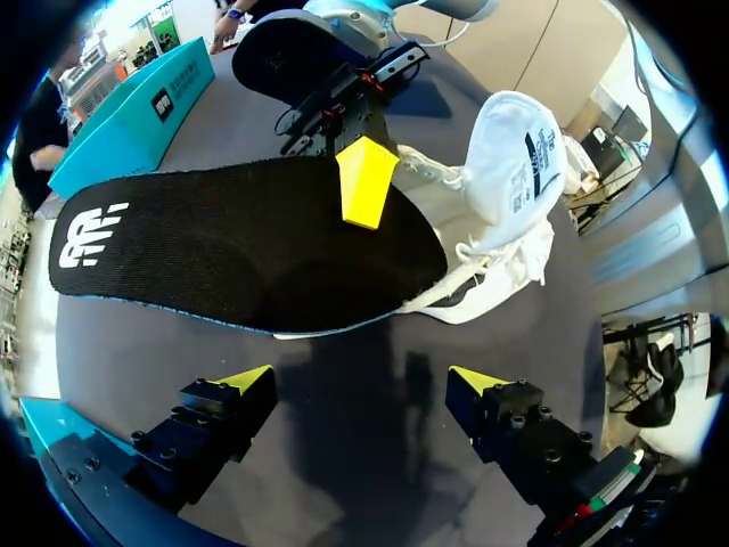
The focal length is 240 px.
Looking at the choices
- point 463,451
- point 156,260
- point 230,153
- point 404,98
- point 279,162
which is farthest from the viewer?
point 404,98

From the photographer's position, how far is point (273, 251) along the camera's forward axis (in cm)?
9.1

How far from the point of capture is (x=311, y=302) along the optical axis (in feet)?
0.319

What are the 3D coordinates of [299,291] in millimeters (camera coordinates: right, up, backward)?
(-26, -5, -95)

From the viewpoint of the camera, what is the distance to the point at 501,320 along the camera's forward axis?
210 mm

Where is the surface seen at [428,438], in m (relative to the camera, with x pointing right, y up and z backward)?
(0.058, -0.141, -0.174)

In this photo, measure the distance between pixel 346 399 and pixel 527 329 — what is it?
196 mm

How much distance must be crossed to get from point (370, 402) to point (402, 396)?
0.091ft

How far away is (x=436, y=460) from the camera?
0.166 m

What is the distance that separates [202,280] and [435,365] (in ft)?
0.616

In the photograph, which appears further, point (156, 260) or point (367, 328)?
point (367, 328)

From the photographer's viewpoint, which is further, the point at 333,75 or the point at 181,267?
the point at 333,75

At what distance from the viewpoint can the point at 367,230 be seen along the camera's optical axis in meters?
0.116

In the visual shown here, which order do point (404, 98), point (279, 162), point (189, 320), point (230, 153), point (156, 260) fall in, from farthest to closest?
point (404, 98)
point (230, 153)
point (189, 320)
point (279, 162)
point (156, 260)

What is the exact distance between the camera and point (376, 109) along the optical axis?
108 millimetres

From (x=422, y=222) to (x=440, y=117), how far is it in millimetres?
289

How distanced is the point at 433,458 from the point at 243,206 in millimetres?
237

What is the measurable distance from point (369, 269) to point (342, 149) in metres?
0.060

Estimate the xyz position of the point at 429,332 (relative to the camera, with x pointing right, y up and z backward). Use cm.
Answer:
(5.9, -4.8, -20.4)

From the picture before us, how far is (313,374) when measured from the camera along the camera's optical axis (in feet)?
0.615

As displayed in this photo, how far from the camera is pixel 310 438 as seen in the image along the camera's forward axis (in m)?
0.170

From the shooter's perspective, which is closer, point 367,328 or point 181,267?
point 181,267

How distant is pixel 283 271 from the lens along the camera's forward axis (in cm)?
9.2
